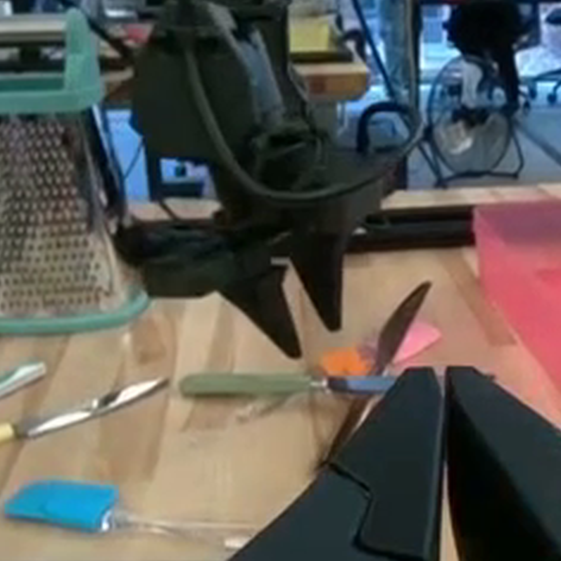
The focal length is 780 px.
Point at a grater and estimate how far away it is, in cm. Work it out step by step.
Location: (48, 284)
Edge pixels: (21, 18), (55, 333)
Size in the image = sqrt((55 - 21)^2 + (333 - 18)^2) = 317 px
True size: about 24.3 cm
Depth = focal length * true size / size in the image = 780 * 24.3 / 317 = 59.8 cm
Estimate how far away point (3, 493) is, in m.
0.446
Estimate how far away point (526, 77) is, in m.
4.776
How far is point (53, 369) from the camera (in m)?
0.574
